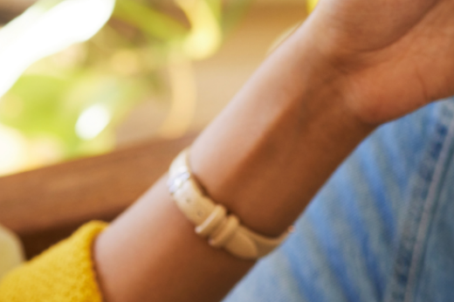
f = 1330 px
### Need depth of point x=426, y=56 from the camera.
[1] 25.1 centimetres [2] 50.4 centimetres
[2] 50.4 centimetres

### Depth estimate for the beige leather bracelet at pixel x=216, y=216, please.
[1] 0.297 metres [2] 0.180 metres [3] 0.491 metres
[3] 0.491 metres

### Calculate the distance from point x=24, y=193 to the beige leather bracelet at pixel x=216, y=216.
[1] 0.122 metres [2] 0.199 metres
[1] 0.122 metres

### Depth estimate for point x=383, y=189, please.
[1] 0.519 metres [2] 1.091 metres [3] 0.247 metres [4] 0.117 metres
[1] 0.519 metres

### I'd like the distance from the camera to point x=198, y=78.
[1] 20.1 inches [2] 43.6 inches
[2] 43.6 inches

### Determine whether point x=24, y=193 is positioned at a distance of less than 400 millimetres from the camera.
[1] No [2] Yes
[1] No

